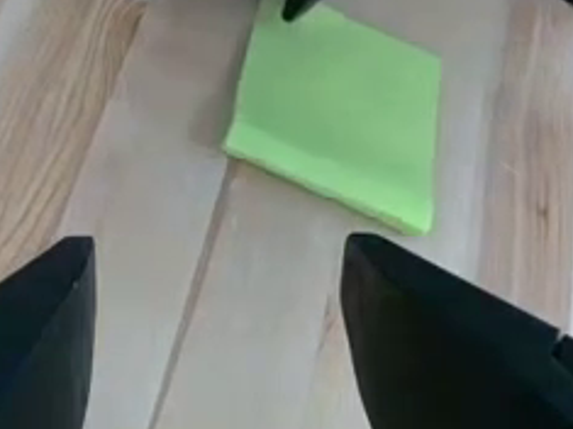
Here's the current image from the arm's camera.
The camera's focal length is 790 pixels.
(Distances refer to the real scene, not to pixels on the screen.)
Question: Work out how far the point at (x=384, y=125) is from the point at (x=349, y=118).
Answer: Roughly 1.4 cm

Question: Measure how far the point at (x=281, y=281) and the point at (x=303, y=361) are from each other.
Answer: Roughly 2.5 cm

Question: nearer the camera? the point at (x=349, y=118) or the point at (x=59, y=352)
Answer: The point at (x=59, y=352)

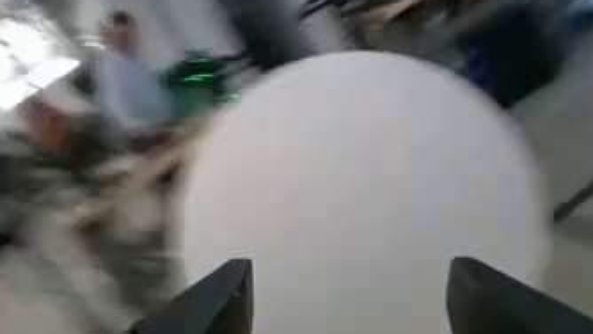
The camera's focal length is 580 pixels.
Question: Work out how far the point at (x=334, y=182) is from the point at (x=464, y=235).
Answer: Roughly 6.6 cm

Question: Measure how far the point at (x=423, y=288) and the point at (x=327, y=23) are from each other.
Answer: Roughly 380.9 cm

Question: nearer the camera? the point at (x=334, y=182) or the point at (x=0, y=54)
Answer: The point at (x=334, y=182)

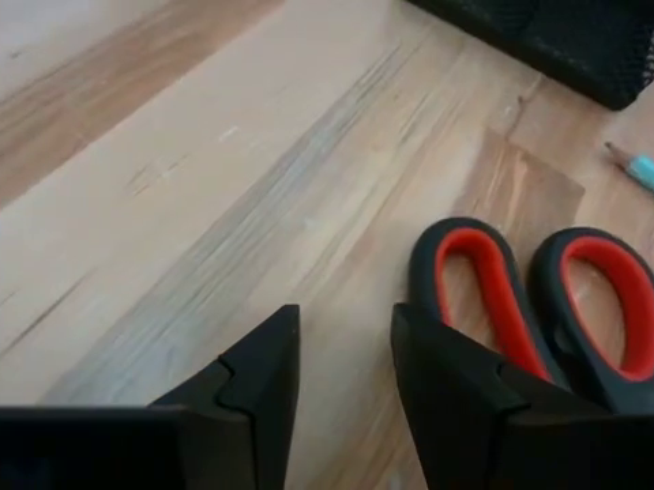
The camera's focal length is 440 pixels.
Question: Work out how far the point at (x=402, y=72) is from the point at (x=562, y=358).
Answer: Roughly 11.5 cm

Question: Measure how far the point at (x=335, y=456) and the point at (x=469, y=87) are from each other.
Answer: Roughly 14.4 cm

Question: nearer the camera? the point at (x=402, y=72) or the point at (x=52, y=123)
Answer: The point at (x=52, y=123)

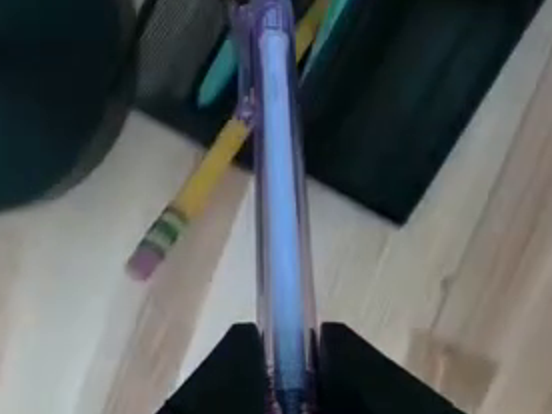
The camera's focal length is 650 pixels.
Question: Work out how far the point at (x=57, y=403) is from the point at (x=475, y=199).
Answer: Roughly 22.2 cm

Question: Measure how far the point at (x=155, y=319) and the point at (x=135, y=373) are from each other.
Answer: Roughly 3.0 cm

